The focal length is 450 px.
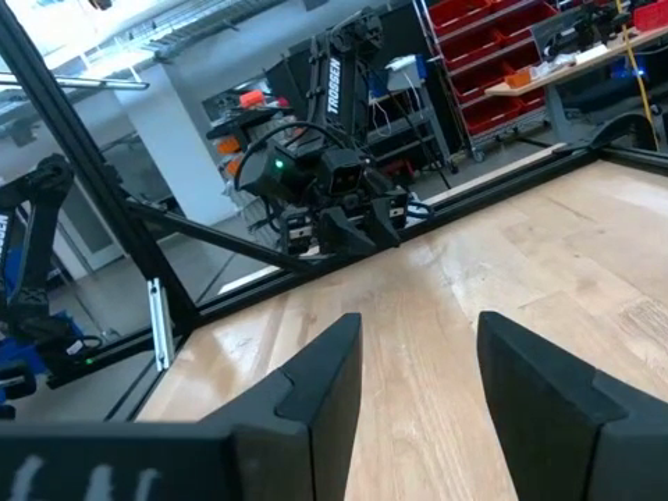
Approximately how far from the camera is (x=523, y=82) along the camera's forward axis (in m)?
2.226

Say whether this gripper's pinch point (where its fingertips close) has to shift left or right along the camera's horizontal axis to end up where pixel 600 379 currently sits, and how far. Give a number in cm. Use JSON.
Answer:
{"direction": "right", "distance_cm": 2.1}

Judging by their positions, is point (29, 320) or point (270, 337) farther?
point (29, 320)

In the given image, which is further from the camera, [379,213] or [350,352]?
[379,213]

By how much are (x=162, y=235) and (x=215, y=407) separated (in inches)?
14.93

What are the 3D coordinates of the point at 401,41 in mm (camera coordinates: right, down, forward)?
(537, -1648, 3495)

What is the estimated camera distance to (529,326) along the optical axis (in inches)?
14.92

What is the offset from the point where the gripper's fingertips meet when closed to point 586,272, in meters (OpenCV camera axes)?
(0.224, 0.002, 0.306)

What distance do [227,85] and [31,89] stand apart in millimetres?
4611

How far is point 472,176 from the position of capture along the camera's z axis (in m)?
3.232

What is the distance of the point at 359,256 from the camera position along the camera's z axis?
73.0 cm

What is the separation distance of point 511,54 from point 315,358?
384.8 cm

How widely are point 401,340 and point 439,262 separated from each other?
0.168 meters

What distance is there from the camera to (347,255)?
725 mm

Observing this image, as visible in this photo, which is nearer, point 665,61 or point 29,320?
point 29,320

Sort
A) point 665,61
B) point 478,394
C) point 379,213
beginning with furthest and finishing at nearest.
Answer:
point 665,61 > point 379,213 > point 478,394

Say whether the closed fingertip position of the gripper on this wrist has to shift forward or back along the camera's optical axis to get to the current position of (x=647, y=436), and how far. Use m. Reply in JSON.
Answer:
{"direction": "back", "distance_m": 0.062}

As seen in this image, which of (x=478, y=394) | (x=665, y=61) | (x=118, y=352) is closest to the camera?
(x=478, y=394)

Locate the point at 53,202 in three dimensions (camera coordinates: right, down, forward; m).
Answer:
(-0.456, -0.079, 0.775)

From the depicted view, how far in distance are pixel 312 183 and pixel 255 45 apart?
4.759 m

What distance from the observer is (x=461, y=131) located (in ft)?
11.434

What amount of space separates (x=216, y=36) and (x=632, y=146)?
4.939 metres

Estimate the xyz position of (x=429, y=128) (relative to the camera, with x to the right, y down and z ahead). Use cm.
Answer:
(76.1, -96.5, 350.8)

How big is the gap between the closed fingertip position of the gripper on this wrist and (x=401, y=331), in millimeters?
372

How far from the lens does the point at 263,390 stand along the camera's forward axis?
0.221ft

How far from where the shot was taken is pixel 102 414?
0.610m

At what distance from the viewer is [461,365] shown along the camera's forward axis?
375 millimetres
